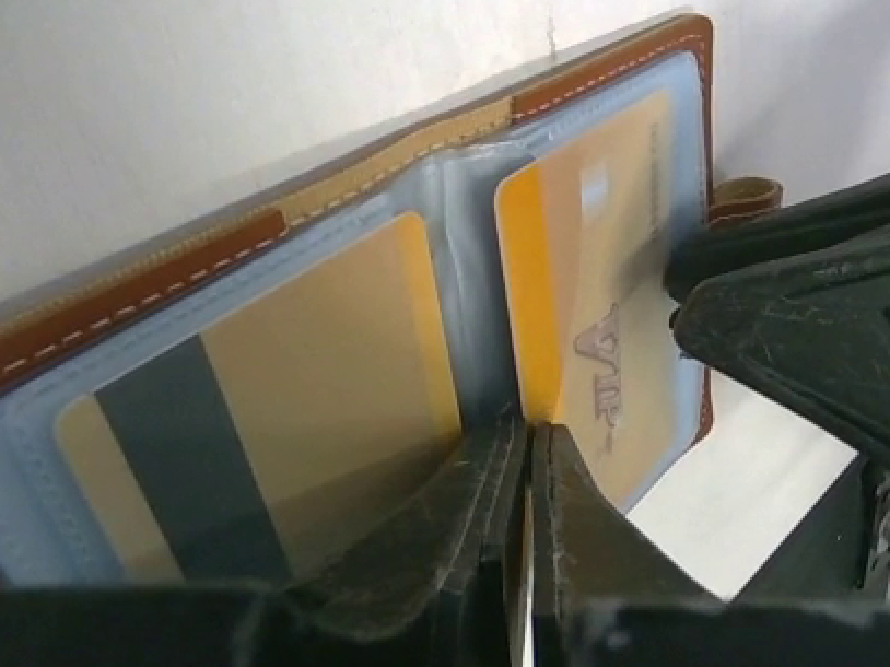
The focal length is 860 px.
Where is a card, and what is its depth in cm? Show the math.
Position in the image: (248, 451)
Edges: (105, 534), (444, 342)
Size in pixels = √((444 − 105)² + (534 − 342)²) = 390 px
Physical size ≈ 5.3 cm
Depth = focal length × physical size ÷ size in pixels = 860 × 5.3 ÷ 390 = 11.7 cm
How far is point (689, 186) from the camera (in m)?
0.174
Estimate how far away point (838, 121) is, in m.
0.230
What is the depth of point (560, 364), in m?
0.157
